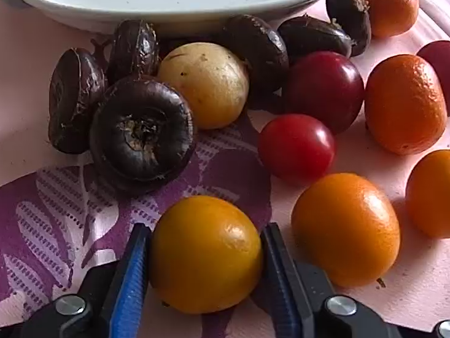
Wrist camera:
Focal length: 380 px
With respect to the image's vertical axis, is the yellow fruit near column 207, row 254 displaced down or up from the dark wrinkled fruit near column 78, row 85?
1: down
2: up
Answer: 1: down
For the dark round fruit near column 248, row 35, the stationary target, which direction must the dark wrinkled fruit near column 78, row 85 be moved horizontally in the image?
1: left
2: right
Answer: 2: right
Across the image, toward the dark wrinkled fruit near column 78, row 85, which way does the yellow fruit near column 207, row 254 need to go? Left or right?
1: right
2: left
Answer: 2: left
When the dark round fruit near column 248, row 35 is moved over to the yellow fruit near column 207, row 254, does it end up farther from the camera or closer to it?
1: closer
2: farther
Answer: 1: closer
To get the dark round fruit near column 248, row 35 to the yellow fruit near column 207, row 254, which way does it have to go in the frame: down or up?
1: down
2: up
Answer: 1: down
